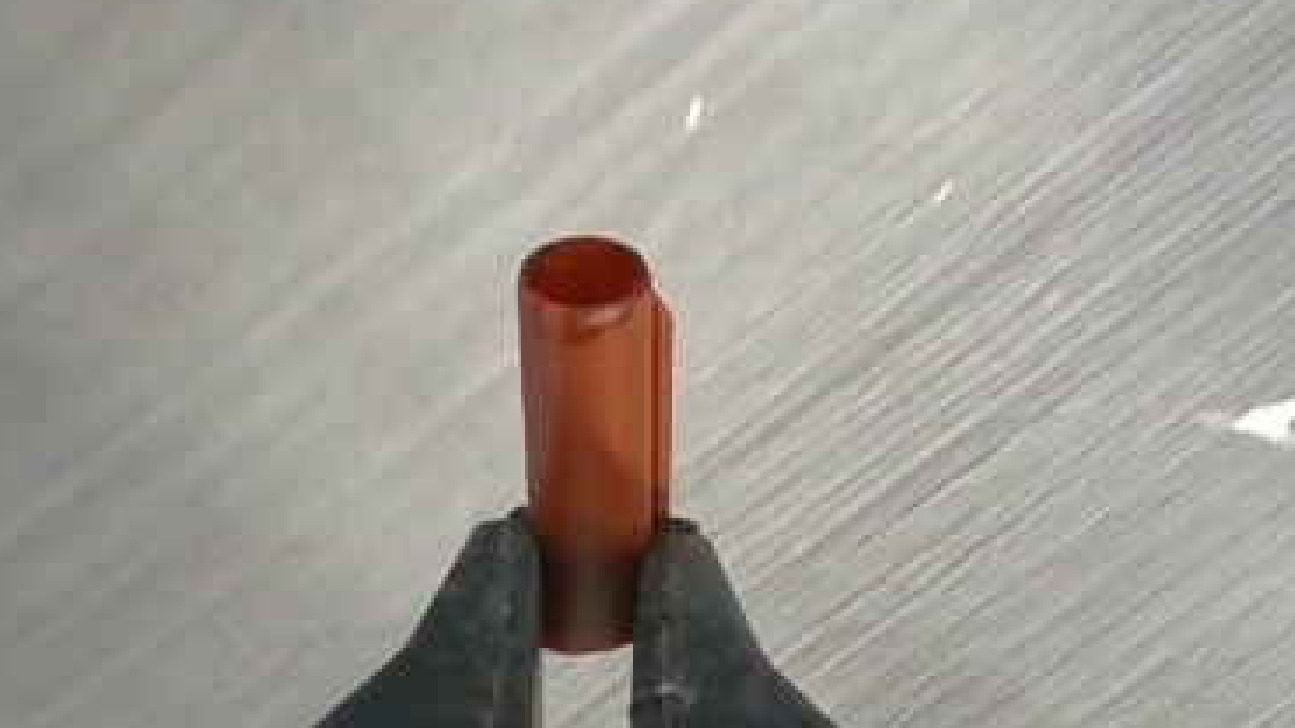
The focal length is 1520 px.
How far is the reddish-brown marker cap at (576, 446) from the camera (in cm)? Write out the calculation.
Actual span ≈ 1.2 cm
Opposite edges: (526, 446), (670, 446)
Span in pixels = 670 - 526 = 144 px
Depth = focal length · actual span / span in pixels = 1520 · 1.2 / 144 = 12.7 cm
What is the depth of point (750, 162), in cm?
25.2
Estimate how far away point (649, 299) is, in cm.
12.0
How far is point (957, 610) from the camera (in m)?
0.295
